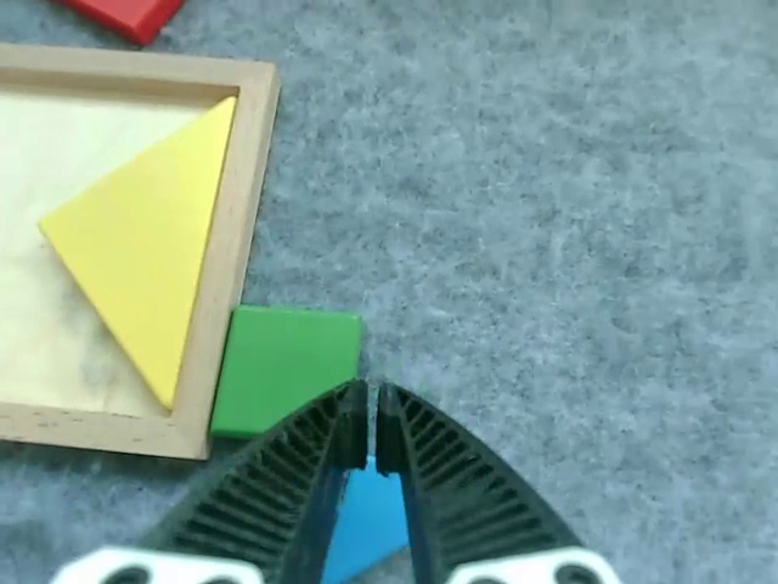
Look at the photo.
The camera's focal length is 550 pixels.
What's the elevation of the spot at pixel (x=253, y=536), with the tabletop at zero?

About 6.7 centimeters.

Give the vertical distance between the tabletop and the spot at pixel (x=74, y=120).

About 0.0 centimeters.

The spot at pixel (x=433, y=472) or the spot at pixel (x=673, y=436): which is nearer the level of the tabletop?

The spot at pixel (x=673, y=436).

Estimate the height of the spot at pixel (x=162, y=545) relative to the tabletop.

About 6.9 centimeters.

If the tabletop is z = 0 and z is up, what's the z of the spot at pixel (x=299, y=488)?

About 5.5 centimeters.

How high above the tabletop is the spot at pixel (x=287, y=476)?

About 5.3 centimeters.

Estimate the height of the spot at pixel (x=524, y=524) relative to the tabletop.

About 6.3 centimeters.

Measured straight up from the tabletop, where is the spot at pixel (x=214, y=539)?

About 6.6 centimeters.

